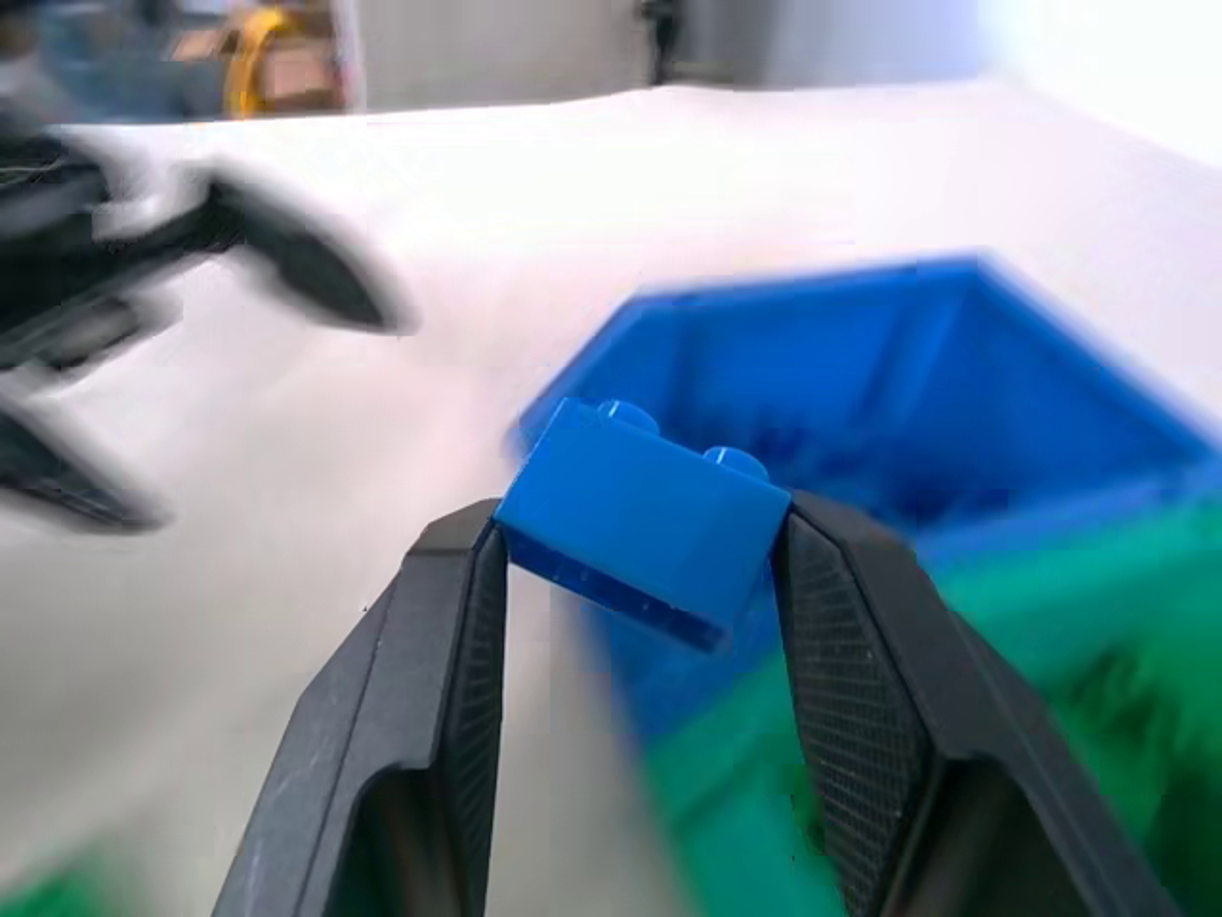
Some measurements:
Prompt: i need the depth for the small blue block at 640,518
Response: I'd estimate 0.094 m.

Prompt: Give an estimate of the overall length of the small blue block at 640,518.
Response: Around 0.032 m, longest side.

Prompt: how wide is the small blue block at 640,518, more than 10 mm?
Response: Yes.

